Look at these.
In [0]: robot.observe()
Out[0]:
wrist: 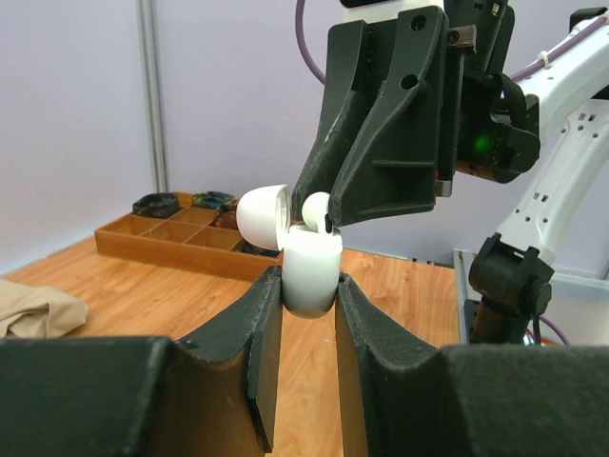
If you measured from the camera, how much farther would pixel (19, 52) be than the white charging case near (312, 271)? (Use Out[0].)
46.9 cm
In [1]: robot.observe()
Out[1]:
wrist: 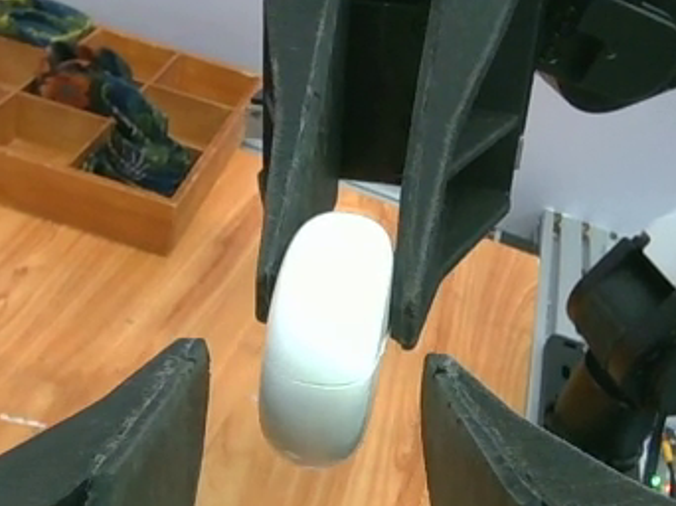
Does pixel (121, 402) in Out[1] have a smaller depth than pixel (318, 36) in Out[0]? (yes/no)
yes
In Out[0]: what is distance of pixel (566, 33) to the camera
61.7 cm
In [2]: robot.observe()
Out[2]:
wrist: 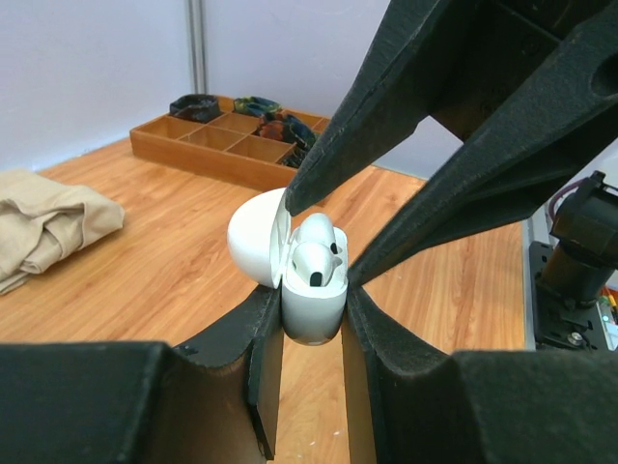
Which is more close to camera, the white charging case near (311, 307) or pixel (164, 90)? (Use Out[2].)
the white charging case near (311, 307)
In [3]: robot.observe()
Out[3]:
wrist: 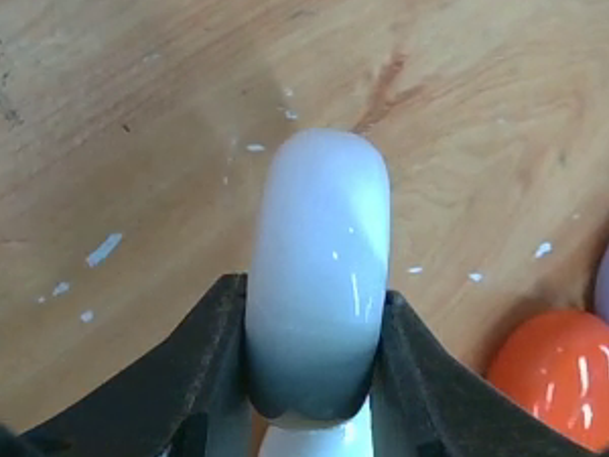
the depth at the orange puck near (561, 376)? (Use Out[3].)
20.1 cm
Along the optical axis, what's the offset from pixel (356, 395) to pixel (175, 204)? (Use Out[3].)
4.4 cm
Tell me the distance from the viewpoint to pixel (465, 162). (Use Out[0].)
30.4 cm
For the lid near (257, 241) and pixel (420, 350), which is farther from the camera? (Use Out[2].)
the lid near (257, 241)
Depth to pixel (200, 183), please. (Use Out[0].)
93.5 cm
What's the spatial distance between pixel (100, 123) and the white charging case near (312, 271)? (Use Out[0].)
80.6 cm
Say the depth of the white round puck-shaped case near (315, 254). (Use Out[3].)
11.3 cm
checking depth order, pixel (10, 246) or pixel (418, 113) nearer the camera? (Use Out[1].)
pixel (418, 113)
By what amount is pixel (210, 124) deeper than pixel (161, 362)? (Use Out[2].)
63.4 cm
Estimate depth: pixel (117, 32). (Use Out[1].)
77.5 cm
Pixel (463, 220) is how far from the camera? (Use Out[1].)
18.8 cm
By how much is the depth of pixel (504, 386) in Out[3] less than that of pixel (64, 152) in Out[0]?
48.8 cm
